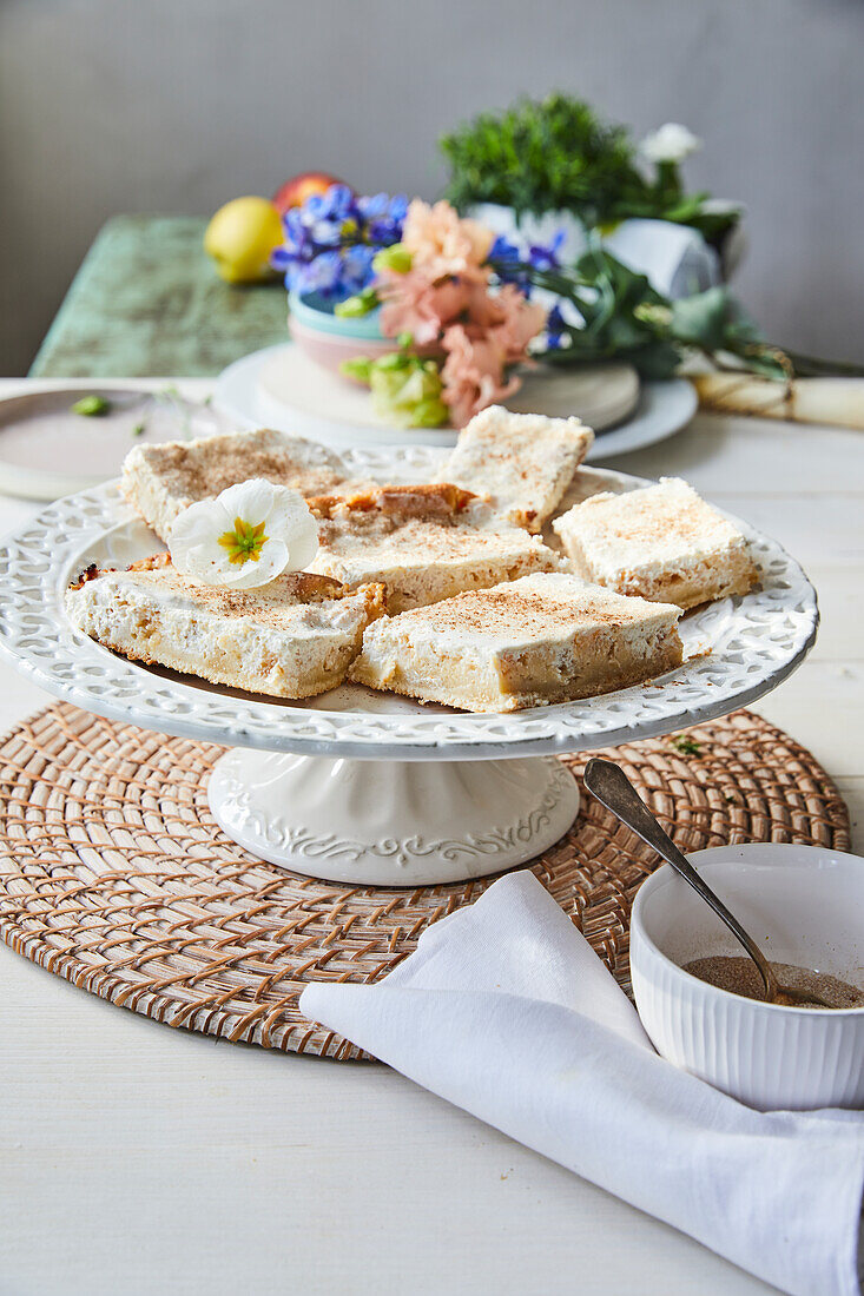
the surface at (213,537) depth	75 centimetres
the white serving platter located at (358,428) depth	105 centimetres
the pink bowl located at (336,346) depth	110 centimetres
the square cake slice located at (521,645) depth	71 centimetres
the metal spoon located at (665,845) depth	70 centimetres
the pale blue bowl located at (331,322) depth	110 centimetres
